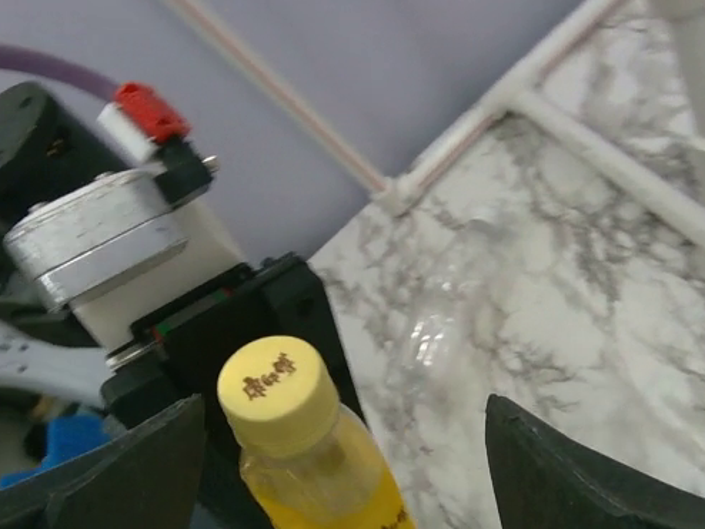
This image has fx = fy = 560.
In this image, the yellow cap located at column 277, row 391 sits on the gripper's left.
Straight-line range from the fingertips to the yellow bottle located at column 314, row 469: 0.03 metres.
